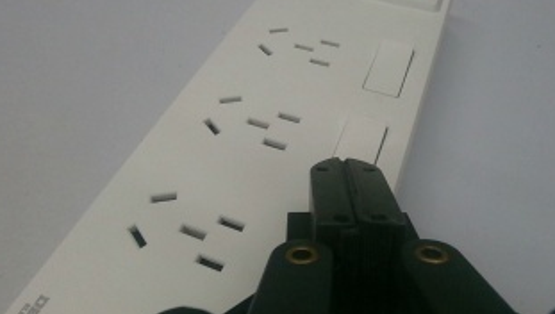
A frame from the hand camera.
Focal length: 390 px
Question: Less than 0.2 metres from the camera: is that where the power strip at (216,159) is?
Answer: Yes

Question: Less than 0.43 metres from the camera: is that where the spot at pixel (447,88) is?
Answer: Yes

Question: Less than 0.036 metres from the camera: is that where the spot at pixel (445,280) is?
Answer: No

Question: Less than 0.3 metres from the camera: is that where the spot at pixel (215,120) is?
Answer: Yes

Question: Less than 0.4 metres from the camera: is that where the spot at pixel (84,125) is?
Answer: Yes

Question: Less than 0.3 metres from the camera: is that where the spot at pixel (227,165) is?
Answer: Yes

